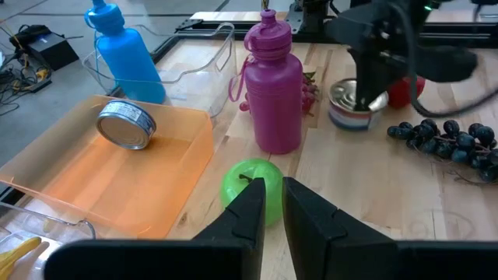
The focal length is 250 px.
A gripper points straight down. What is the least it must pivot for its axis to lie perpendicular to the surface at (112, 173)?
Around 0 degrees.
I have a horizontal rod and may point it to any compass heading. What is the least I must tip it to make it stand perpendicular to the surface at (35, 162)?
Around 4 degrees.
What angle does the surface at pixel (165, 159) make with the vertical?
Around 89 degrees.
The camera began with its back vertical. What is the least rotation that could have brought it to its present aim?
Around 47 degrees.
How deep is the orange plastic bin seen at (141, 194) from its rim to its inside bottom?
Around 6 centimeters.
